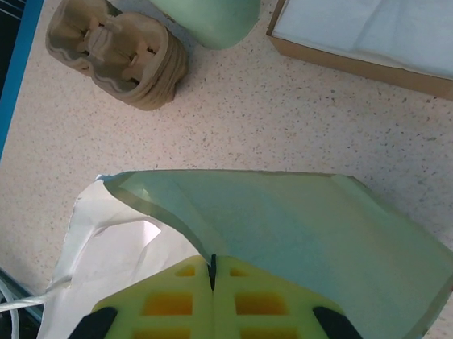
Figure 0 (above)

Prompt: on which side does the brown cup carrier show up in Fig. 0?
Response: Left.

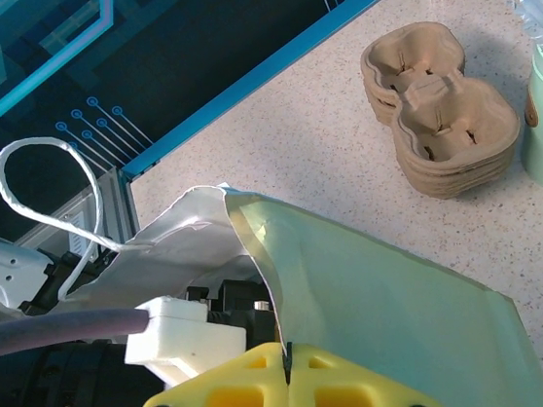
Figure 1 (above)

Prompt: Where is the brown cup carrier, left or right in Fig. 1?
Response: Right.

